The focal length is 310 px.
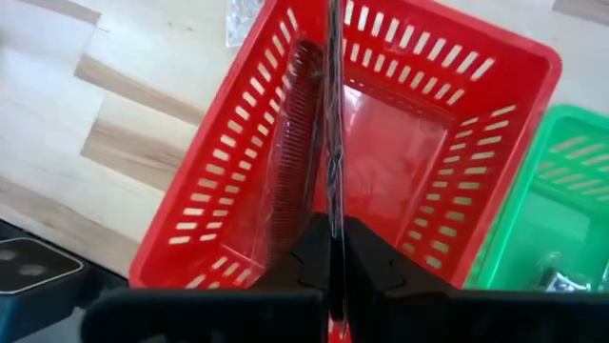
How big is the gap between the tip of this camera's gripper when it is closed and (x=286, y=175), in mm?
52

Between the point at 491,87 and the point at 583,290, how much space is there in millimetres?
107

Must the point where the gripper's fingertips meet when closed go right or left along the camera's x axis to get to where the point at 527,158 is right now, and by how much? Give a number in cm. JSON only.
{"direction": "right", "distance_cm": 7.0}

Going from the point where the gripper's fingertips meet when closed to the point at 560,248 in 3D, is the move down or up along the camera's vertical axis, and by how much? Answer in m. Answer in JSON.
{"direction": "down", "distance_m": 0.021}

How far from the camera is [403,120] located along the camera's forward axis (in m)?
0.171

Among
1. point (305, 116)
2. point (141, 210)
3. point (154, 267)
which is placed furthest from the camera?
point (141, 210)

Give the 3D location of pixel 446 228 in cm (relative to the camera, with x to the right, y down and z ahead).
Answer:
(6.0, 2.3, 13.0)

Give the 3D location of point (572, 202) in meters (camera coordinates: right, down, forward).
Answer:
(0.138, 0.015, 0.158)

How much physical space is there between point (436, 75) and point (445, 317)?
139 mm

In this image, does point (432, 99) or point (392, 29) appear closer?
point (392, 29)

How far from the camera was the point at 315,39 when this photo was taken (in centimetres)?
15.1

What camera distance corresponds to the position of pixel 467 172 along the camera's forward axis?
0.134 metres

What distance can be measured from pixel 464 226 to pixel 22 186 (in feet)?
0.812

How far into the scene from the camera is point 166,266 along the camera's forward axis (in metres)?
0.133

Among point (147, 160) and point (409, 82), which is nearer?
point (409, 82)

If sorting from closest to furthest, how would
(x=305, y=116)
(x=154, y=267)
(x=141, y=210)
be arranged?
1. (x=154, y=267)
2. (x=305, y=116)
3. (x=141, y=210)

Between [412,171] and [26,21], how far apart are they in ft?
0.849

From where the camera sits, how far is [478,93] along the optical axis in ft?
0.470

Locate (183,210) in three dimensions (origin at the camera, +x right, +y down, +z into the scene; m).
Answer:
(-0.052, 0.016, 0.132)

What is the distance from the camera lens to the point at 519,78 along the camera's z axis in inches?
4.81

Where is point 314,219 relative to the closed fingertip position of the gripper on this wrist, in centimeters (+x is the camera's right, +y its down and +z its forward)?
(-0.8, -0.4, -1.2)

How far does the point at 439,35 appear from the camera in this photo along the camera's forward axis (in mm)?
130

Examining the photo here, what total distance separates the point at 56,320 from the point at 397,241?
180 mm

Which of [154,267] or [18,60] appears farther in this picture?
[18,60]

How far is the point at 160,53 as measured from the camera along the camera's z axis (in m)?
0.188

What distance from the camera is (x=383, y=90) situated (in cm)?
17.2
